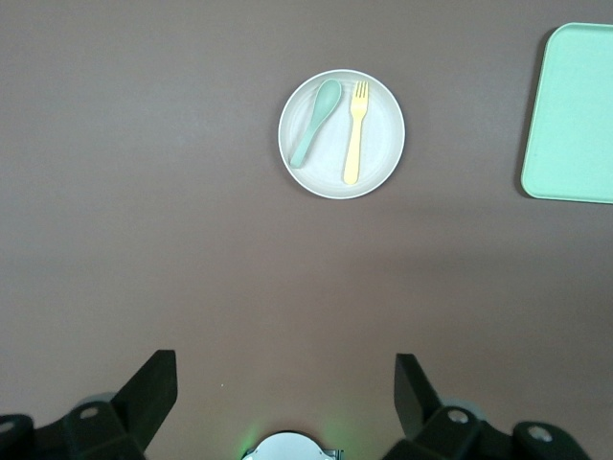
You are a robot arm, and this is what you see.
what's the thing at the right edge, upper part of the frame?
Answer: mint green rectangular tray
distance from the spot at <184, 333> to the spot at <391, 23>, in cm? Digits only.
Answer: 63.6
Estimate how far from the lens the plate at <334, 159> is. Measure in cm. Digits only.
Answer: 61.5
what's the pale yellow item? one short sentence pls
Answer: It's a fork.
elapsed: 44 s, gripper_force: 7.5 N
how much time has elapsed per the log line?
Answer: 44 s
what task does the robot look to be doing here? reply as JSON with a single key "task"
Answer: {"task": "handling tableware on a table, maybe setting or clearing it"}
